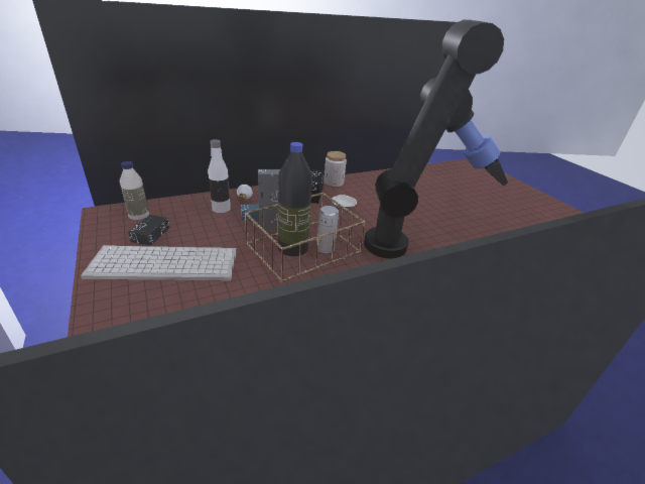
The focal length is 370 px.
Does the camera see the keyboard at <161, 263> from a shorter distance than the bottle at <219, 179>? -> yes
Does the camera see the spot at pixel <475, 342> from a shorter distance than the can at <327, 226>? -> yes
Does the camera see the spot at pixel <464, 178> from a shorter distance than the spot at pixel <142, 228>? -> no
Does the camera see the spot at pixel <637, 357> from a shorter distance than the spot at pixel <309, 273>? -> no
